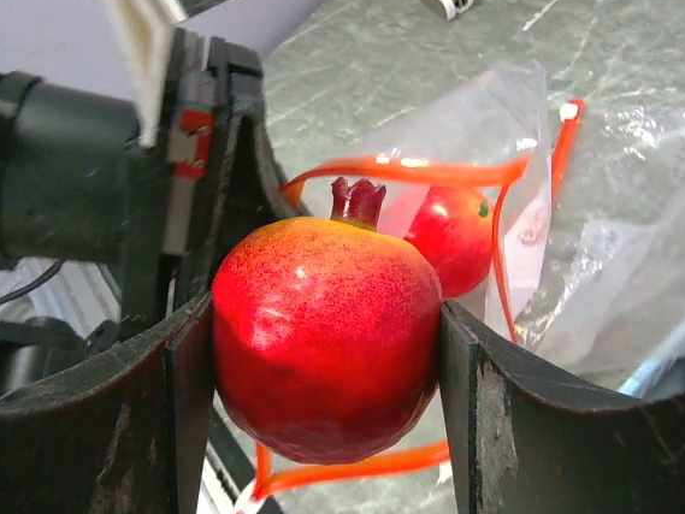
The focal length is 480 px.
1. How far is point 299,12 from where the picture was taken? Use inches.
26
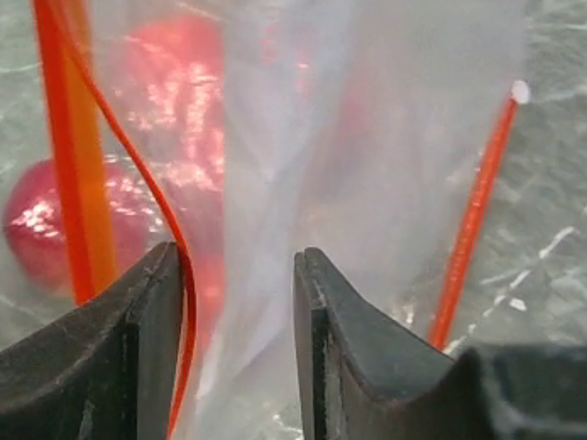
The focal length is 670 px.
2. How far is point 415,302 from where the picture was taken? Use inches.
15
